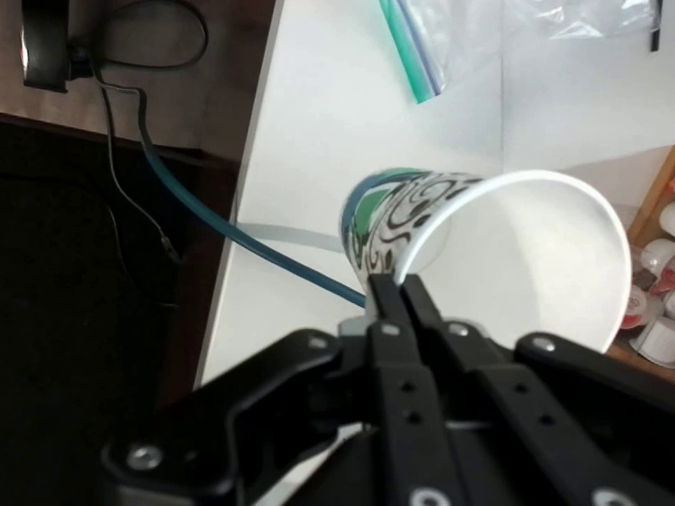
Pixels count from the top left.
Q: At which pixel can you see any cup, and how far away, in centimeters?
A: (x=520, y=259), 21 cm
